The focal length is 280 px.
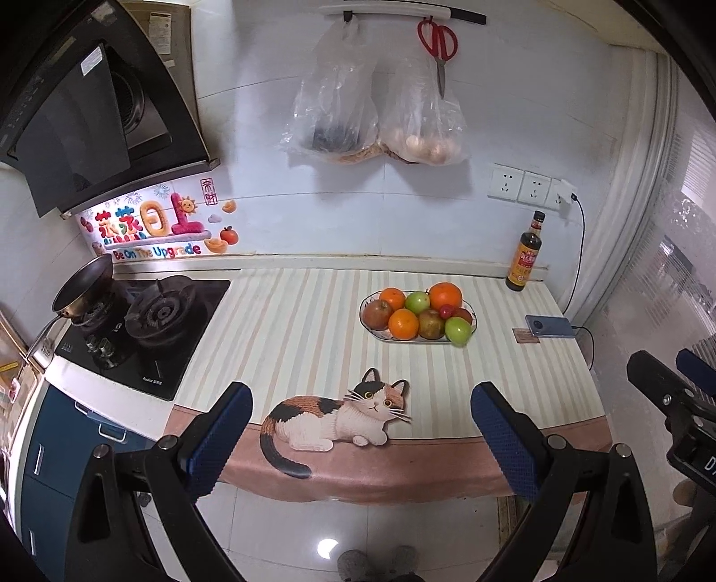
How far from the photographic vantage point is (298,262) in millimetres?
785

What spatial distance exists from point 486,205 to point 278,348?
0.62m

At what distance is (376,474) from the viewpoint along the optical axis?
1.311ft

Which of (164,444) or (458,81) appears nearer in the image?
(164,444)

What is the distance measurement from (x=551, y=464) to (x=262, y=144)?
71.1cm

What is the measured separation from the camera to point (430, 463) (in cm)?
41.0

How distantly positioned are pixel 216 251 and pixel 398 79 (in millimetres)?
707

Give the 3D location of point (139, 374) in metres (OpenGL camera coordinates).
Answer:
(-0.550, -0.175, -0.507)

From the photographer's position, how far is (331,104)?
0.39 metres

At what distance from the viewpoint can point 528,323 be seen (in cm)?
63.2

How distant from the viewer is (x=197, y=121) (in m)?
0.47

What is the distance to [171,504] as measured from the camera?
1.66 inches

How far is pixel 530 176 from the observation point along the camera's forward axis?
21.52 inches

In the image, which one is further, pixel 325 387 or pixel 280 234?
pixel 280 234

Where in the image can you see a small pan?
(83, 287)

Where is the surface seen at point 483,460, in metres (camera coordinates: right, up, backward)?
(0.222, -0.282, -0.403)

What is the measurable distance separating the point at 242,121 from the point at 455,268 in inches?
27.55

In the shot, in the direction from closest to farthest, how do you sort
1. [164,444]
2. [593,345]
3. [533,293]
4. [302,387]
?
[164,444]
[302,387]
[593,345]
[533,293]
